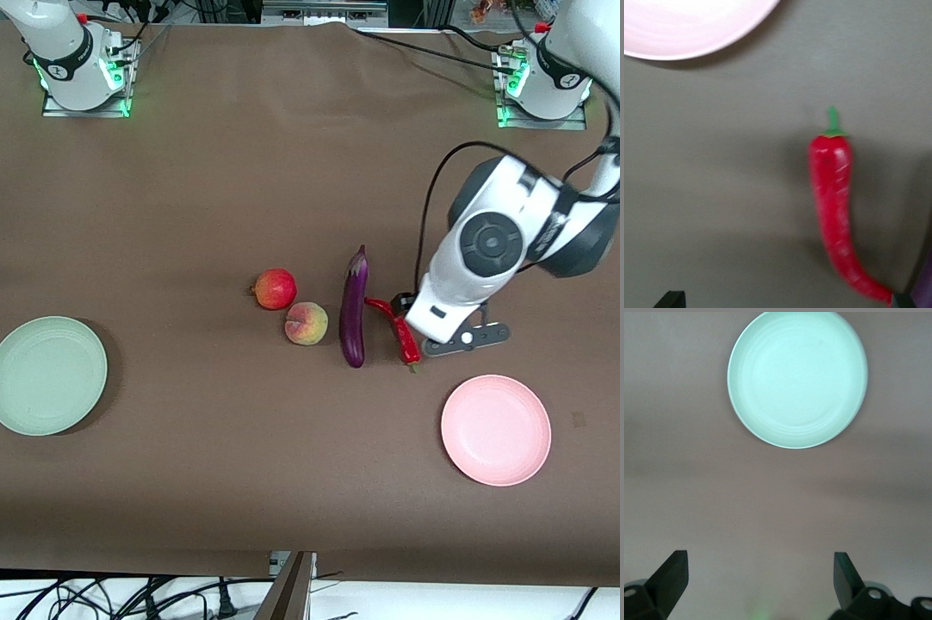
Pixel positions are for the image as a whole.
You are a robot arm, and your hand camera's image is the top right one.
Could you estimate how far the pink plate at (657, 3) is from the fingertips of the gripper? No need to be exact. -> Approximately 22 centimeters.
